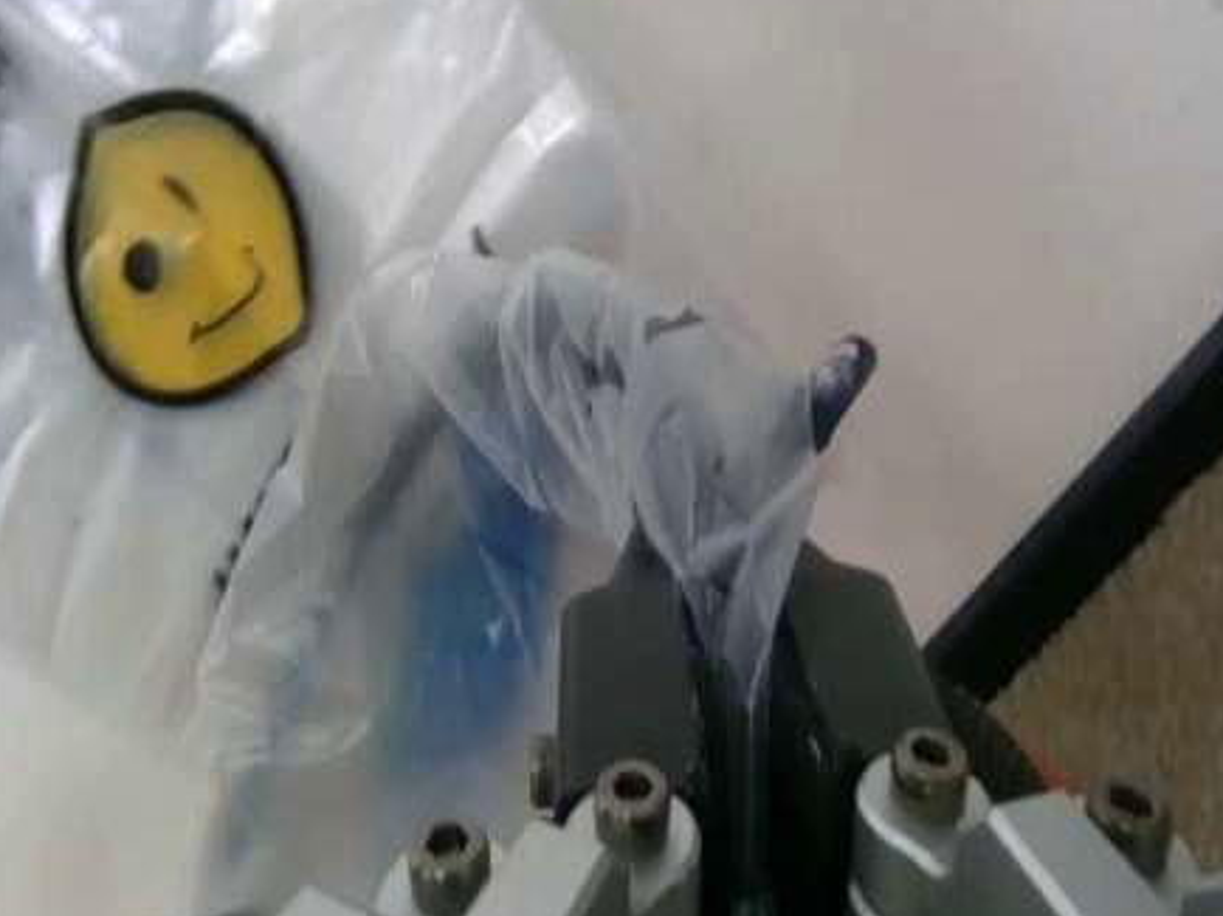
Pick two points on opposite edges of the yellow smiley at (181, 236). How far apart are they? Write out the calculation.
True size ≈ 10.5 cm
Endpoints: (161, 94), (205, 398)
Size in pixels = √((205 − 161)² + (398 − 94)²) = 307 px
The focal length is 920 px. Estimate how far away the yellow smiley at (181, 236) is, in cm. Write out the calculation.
Distance from the camera = focal length × true size / size in pixels = 920 × 10.5 / 307 = 31.5 cm
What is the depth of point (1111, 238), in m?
0.395
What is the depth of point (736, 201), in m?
0.368
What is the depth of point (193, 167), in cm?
28.6
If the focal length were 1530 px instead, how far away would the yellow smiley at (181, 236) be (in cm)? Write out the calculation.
Distance from the camera = focal length × true size / size in pixels = 1530 × 10.5 / 307 = 52.3 cm
